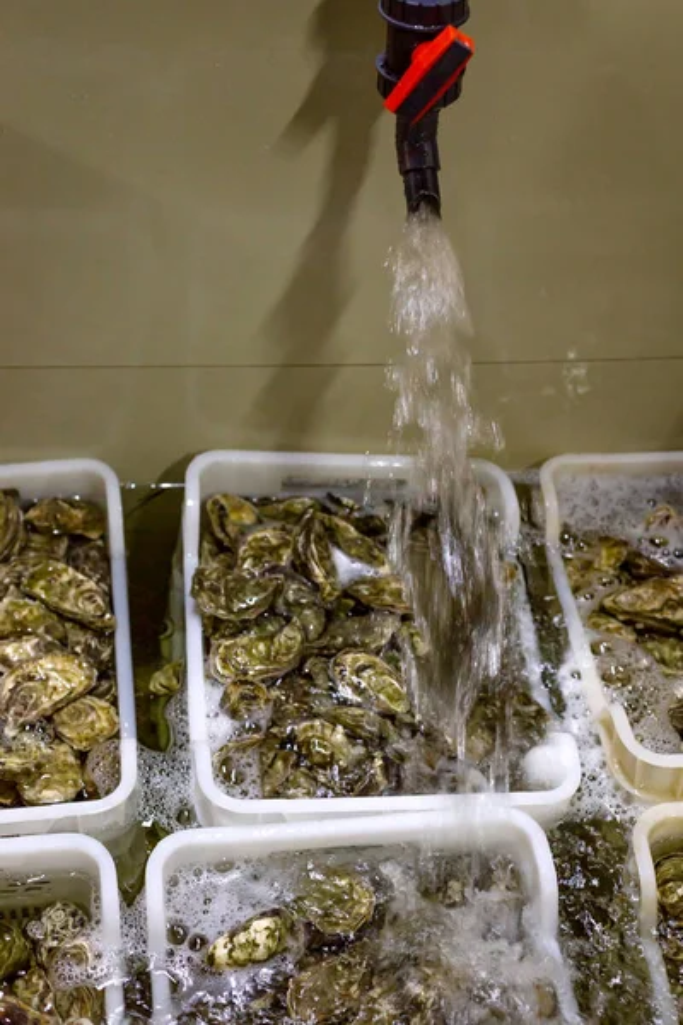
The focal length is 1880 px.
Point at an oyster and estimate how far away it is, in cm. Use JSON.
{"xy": [258, 655], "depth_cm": 196.3}
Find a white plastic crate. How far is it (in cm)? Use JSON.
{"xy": [364, 832], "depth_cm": 183.6}
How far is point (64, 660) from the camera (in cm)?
192.8
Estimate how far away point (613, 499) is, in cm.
218.2
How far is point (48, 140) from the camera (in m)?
1.819
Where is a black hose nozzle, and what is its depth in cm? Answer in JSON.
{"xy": [419, 163], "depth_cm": 169.8}
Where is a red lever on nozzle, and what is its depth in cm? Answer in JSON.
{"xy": [431, 74], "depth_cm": 158.7}
